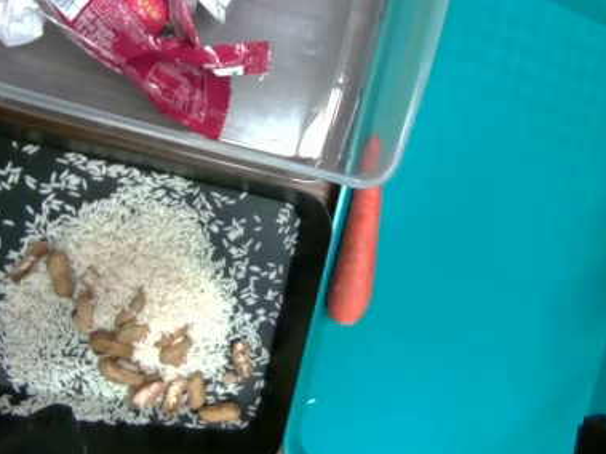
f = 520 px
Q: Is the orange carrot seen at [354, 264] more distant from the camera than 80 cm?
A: no
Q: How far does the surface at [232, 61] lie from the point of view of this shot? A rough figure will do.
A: 28 cm
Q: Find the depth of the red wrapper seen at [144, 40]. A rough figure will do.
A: 29 cm
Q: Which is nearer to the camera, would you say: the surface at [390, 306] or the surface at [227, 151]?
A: the surface at [227, 151]
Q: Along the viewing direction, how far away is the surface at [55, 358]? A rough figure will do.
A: 33 cm
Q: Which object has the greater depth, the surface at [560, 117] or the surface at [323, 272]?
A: the surface at [560, 117]
